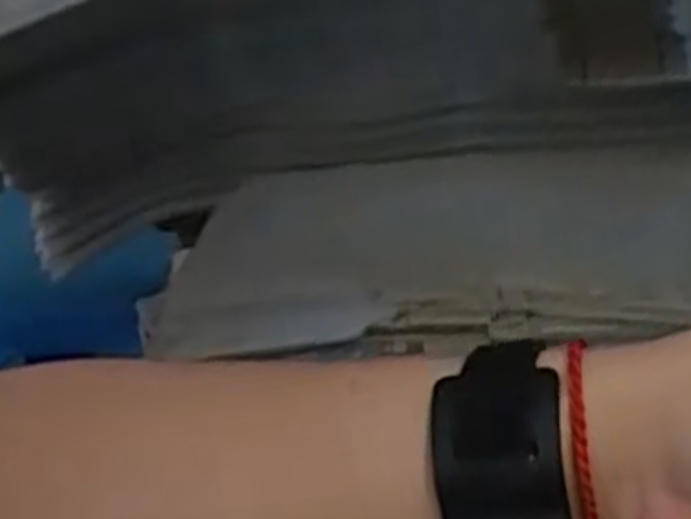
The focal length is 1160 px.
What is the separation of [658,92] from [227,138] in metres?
0.220

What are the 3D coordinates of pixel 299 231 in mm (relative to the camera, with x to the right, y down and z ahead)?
(-23, -14, 593)

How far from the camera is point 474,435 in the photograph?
1.059 feet

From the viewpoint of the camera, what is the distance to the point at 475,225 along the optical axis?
0.594 meters

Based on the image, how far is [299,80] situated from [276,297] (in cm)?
13.7

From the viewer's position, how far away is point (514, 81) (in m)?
0.573

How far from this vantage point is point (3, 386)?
366 mm

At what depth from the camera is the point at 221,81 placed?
1.865 feet

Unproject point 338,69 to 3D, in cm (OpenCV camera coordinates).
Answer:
(-0.3, -9.1, 56.2)

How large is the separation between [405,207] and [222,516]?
27.7cm

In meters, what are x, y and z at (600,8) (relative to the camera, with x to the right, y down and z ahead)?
(0.123, -0.122, 0.556)

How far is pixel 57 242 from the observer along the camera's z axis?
24.62 inches

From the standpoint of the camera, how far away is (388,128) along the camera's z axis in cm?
58.7

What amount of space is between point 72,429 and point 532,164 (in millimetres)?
316

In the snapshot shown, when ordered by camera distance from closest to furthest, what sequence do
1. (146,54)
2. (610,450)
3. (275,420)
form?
(610,450)
(275,420)
(146,54)

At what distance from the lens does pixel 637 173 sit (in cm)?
59.3

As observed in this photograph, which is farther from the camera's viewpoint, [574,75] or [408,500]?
[574,75]

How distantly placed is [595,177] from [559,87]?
0.165 feet

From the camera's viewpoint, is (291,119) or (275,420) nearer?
(275,420)

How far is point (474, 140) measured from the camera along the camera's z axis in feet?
1.927

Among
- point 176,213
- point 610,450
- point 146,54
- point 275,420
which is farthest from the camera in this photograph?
point 176,213

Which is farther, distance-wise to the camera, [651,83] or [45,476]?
[651,83]

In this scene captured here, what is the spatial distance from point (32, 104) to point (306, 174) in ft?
0.451
